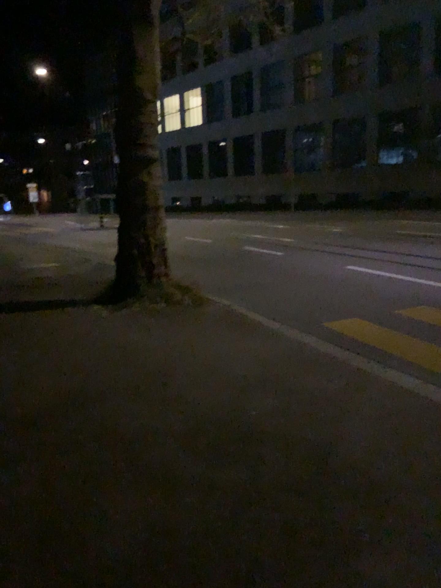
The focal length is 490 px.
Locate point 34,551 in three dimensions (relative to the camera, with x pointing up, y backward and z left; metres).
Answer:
(-1.15, -2.14, 0.81)

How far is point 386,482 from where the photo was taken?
265 cm

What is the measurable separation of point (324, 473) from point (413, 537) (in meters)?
0.62

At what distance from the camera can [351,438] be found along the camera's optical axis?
3154mm

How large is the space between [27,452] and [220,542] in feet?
4.68

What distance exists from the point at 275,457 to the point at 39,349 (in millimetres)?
2992

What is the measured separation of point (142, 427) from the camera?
10.8ft

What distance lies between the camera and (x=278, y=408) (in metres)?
3.62

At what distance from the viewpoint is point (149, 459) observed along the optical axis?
2.89m

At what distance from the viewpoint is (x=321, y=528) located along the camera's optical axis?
90.1 inches

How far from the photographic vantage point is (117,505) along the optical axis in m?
2.46

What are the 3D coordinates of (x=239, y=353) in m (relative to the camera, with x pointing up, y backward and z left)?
(-0.65, -4.84, -0.19)

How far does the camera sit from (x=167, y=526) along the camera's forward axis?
2.31 metres

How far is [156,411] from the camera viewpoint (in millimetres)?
3562

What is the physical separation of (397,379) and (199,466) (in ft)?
7.04

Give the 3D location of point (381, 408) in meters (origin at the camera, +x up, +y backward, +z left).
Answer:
(-0.89, -3.60, -1.18)

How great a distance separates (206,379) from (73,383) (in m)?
1.11
